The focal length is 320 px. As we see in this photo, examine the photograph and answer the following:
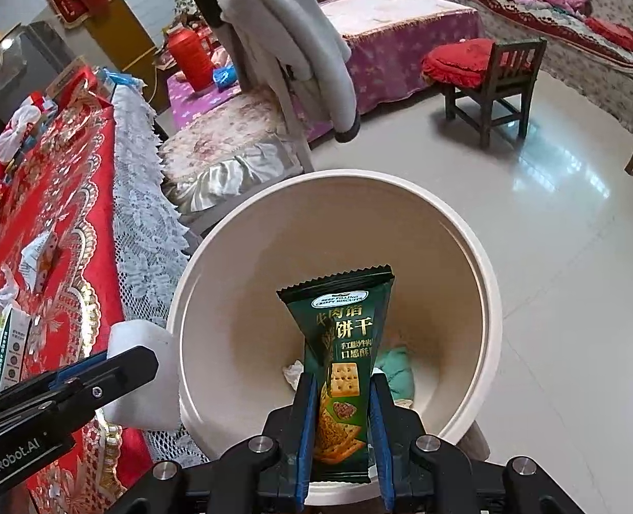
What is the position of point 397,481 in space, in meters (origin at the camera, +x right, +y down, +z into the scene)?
(0.019, 0.054, 0.061)

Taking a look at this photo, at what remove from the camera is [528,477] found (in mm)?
49

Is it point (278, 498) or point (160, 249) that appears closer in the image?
point (278, 498)

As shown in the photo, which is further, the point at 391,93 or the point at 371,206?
the point at 391,93

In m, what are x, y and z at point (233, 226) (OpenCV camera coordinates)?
(-0.079, -0.031, 0.295)

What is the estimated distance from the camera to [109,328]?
24.4 centimetres

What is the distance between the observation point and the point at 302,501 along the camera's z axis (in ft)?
0.19

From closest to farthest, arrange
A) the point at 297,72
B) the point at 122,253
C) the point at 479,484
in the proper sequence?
1. the point at 479,484
2. the point at 122,253
3. the point at 297,72

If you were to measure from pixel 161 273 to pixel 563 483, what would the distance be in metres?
1.07

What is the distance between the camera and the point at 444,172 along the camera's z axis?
1133mm

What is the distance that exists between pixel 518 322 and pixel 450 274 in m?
0.74

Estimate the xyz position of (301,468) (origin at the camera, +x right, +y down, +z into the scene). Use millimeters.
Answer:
(-5, 53, 67)

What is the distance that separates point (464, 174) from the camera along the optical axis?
1105mm

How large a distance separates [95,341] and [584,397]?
3.584ft

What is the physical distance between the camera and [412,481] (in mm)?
60

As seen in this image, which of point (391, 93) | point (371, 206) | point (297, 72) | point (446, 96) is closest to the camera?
point (371, 206)

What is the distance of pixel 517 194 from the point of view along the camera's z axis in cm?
100.3

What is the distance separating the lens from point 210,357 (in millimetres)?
284

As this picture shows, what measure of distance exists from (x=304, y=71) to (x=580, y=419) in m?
1.13

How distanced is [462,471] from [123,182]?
550 mm

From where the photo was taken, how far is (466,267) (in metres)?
0.22

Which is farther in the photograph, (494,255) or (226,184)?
(494,255)

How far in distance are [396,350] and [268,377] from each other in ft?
0.56
